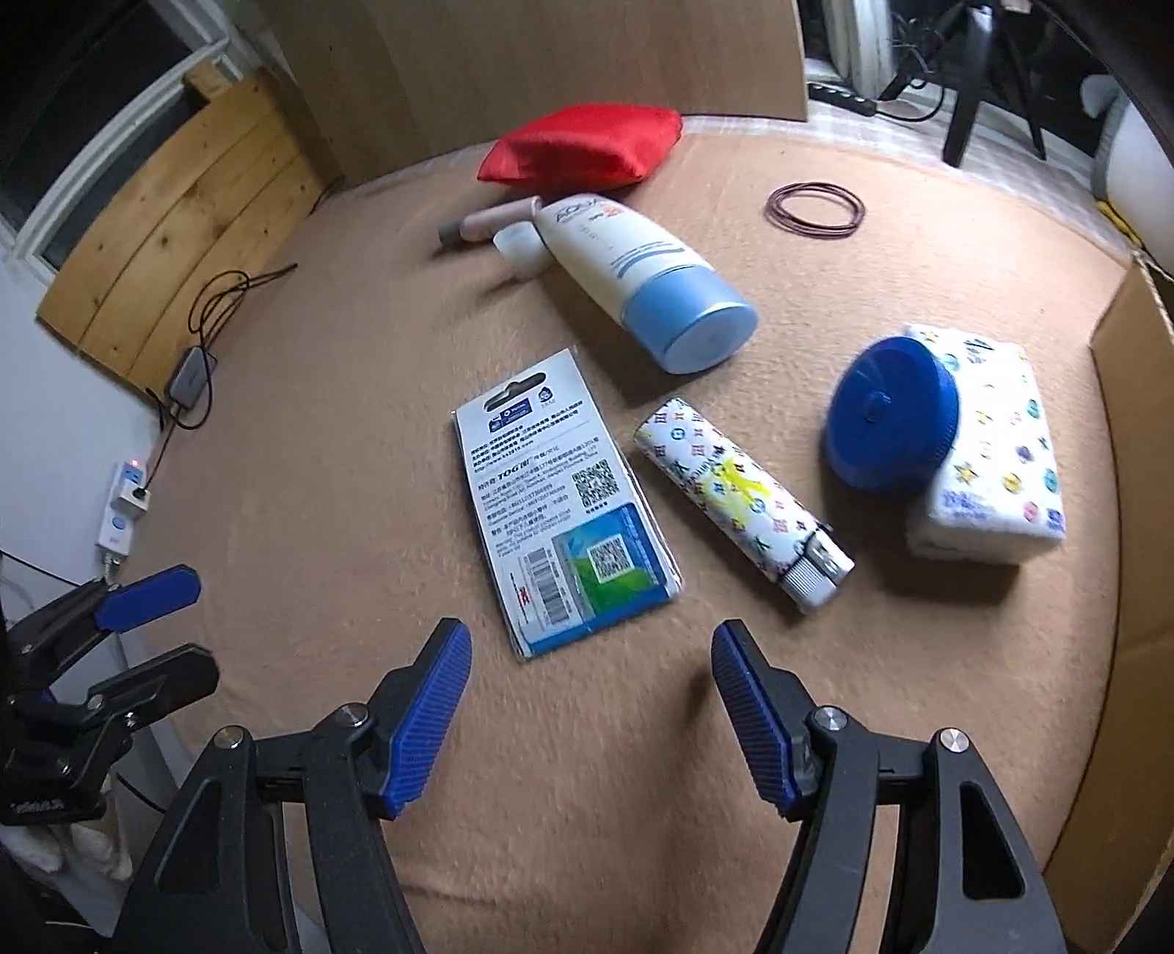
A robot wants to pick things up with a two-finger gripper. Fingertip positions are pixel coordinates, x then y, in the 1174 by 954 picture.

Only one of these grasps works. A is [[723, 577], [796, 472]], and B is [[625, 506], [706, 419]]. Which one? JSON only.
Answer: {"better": "A", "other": "blocked"}

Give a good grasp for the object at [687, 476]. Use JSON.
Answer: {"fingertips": [[689, 553], [784, 454]]}

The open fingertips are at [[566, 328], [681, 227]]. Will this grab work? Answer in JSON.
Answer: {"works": true}

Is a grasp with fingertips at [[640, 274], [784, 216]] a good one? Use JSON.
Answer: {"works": false, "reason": "finger_hits_object"}

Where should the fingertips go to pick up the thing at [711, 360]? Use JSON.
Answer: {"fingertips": [[561, 307], [679, 234]]}

